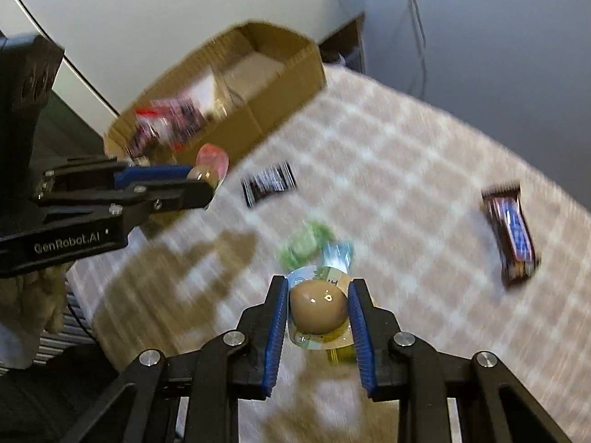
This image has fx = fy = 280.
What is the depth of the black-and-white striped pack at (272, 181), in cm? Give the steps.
Physical size ≈ 5.2 cm
Opposite edges: (243, 195), (292, 173)
Apparent size = √((292 - 243)² + (195 - 173)²) = 54 px
Distance = focal length · physical size / apparent size = 280 · 5.2 / 54 = 27.0 cm
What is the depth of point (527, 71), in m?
0.41
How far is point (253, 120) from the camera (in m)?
0.26
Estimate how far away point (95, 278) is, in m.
0.27
